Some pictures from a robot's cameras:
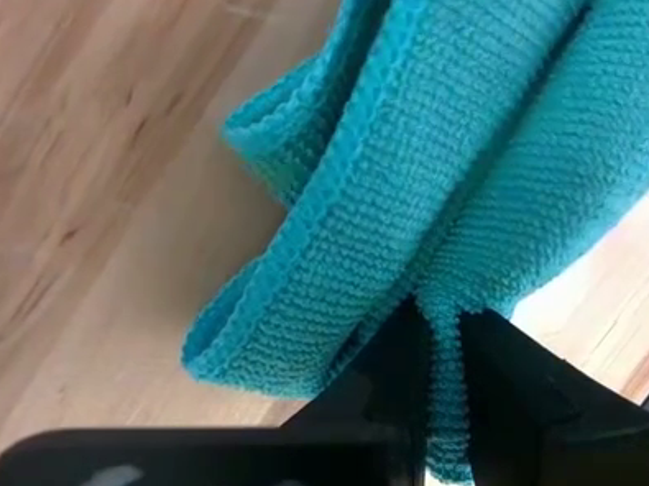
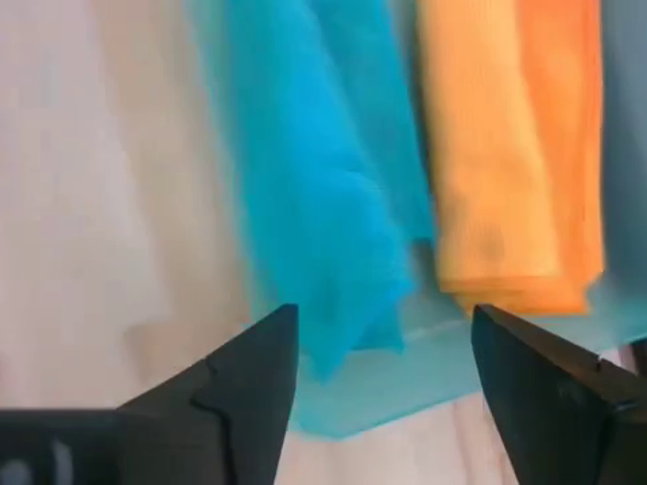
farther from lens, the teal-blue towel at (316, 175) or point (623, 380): the teal-blue towel at (316, 175)
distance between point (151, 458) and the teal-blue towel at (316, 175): 12.1 centimeters
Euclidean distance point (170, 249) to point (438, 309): 12.6 centimeters
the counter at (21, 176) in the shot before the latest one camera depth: 7.7 centimeters
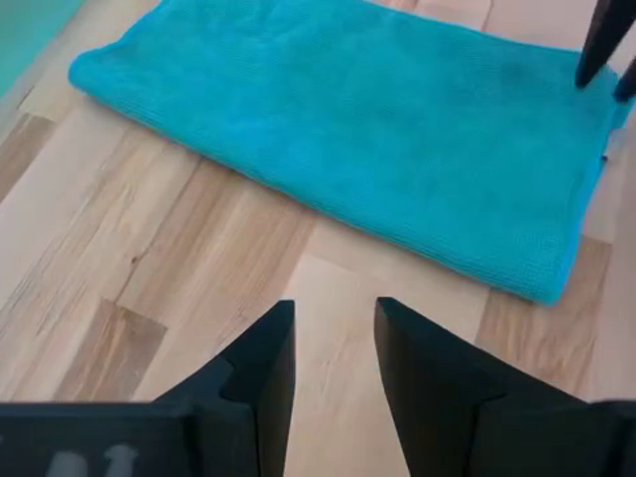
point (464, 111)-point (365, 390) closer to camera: point (365, 390)
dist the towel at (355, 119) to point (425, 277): 9.5 centimeters
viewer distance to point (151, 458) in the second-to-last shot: 4.1 centimeters
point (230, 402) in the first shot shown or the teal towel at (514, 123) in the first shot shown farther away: point (230, 402) in the first shot shown
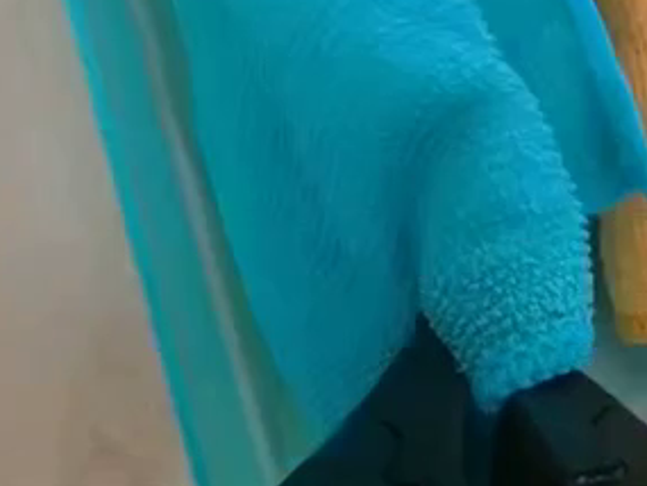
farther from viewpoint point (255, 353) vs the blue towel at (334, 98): point (255, 353)
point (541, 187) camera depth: 9.5 centimeters
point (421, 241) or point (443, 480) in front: point (443, 480)
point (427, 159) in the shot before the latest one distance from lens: 22.5 centimeters
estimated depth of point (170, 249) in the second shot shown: 19.2 centimeters
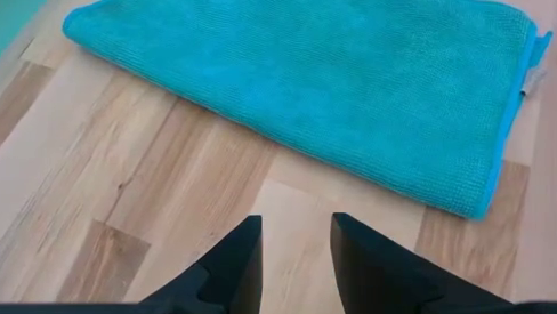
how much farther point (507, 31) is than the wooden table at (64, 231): 3.3 centimeters
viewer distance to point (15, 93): 25.4 centimeters
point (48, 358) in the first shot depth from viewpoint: 9.1 centimeters
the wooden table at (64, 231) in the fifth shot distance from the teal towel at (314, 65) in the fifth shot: 18.1 centimeters
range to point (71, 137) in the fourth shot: 15.0 centimeters
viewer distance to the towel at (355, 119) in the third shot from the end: 23.8 centimeters
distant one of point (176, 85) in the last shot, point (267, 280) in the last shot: point (176, 85) in the last shot
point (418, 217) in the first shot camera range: 8.7 centimeters
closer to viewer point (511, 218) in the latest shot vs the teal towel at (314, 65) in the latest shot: point (511, 218) in the latest shot
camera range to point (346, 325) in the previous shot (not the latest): 11.9 centimeters
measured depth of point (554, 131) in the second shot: 17.8 centimeters
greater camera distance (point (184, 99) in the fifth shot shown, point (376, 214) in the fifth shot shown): point (184, 99) in the fifth shot shown
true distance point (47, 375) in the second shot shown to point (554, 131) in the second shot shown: 23.2 centimeters
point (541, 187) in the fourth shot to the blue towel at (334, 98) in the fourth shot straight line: 3.6 centimeters
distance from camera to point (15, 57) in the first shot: 7.1 centimeters
